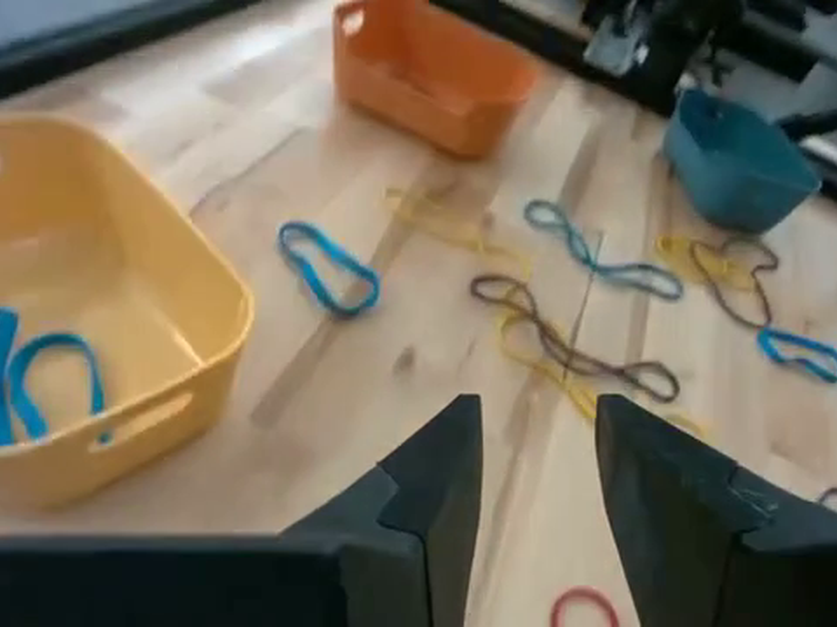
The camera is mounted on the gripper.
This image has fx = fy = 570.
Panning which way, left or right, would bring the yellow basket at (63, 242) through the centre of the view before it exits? Left
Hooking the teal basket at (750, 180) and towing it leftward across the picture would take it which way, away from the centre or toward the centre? Toward the centre
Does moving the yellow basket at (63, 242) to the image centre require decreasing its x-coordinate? No
